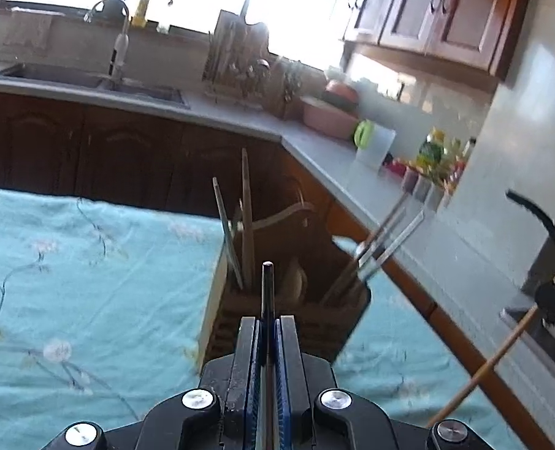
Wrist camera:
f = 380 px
Q: depth of pixel column 76, row 59
A: around 144.3 centimeters
Q: Where along the depth axis is the wooden utensil holder seen at column 287, row 301, counting from the camera?
A: around 34.5 centimeters
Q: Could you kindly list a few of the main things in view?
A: Table, utensil holder, sink, faucet, countertop, cabinets, gripper
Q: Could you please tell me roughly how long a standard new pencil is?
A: About 19 cm
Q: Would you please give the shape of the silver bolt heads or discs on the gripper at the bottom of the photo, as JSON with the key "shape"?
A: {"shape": "round"}
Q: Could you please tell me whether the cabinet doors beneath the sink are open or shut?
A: Shut
